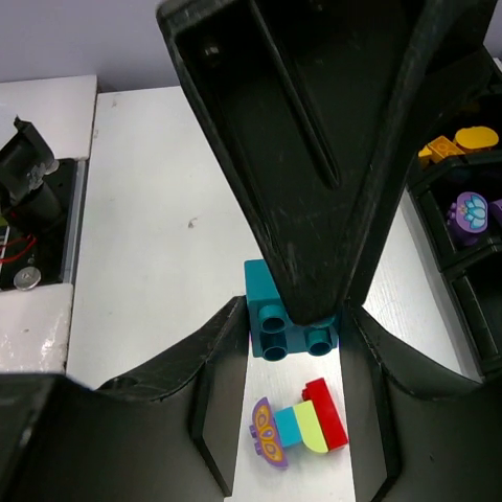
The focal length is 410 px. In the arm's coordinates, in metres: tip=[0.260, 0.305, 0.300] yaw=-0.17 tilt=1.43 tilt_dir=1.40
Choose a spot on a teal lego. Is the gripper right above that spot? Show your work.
Teal lego: pixel (277, 337)
Spot straight below the gripper: (293, 306)
Error right in the picture ~ -0.005 m
Error up in the picture ~ -0.014 m
Picture right, in the arm's axes = (cos(yaw), sin(yaw)) = (cos(-0.17), sin(-0.17)) = (0.986, -0.169)
Picture up, in the arm's axes = (-sin(yaw), cos(yaw)) = (0.169, 0.986)
Move = error right * picture right + error up * picture up = -0.005 * (0.986, -0.169) + (-0.014) * (0.169, 0.986) = (-0.007, -0.013) m
New position = tip + move = (0.260, 0.305) + (-0.007, -0.013) = (0.253, 0.292) m
Length of the move = sqrt((-0.007)**2 + (-0.013)**2) = 0.015 m
Lined up (within 0.02 m)? 0.015 < 0.02, so yes
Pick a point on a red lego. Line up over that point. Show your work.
Red lego: pixel (316, 391)
Spot straight below the gripper: (293, 306)
Error right in the picture ~ 0.034 m
Error up in the picture ~ 0.037 m (measured in the arm's xy plane; from this camera angle, the point appears below the landing spot)
Picture right, in the arm's axes = (cos(yaw), sin(yaw)) = (cos(-0.17), sin(-0.17)) = (0.986, -0.169)
Picture up, in the arm's axes = (-sin(yaw), cos(yaw)) = (0.169, 0.986)
Move = error right * picture right + error up * picture up = 0.034 * (0.986, -0.169) + 0.037 * (0.169, 0.986) = (0.040, 0.031) m
New position = tip + move = (0.260, 0.305) + (0.040, 0.031) = (0.300, 0.336) m
Length of the move = sqrt(0.040**2 + 0.031**2) = 0.051 m
Lined up already (within 0.02 m)? 0.051 >= 0.02, so no
